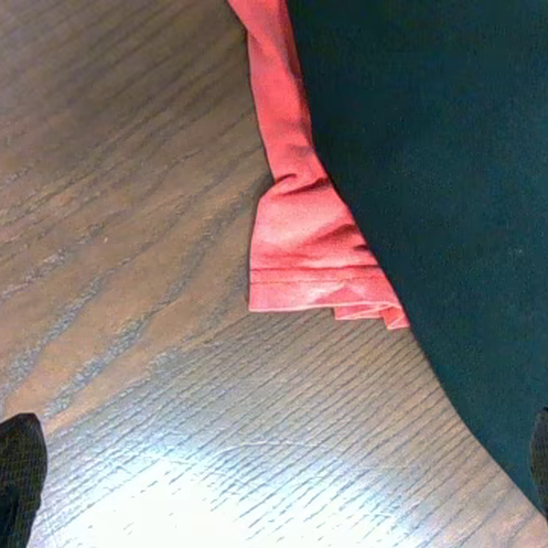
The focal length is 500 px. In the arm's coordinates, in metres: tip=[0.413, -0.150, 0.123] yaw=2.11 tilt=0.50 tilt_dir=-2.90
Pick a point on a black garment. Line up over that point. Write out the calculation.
Black garment: at (547, 128)
Spot straight below the gripper: (240, 362)
Gap right in the picture ≈ 0.148 m
Gap up in the picture ≈ 0.112 m
Picture right, in the arm's axes = (cos(yaw), sin(yaw)) = (cos(2.11), sin(2.11)) = (-0.513, 0.858)
Picture up, in the arm's axes = (-sin(yaw), cos(yaw)) = (-0.858, -0.513)
Move = gap right · picture right + gap up · picture up = 0.148 · (-0.513, 0.858) + 0.112 · (-0.858, -0.513) = (-0.172, 0.070) m
New position = tip + move = (0.413, -0.150) + (-0.172, 0.070) = (0.241, -0.080) m
Length of the move = √((-0.172)² + 0.070²) = 0.186 m
Lined up already (within 0.02 m)? 0.186 ≥ 0.02, so no
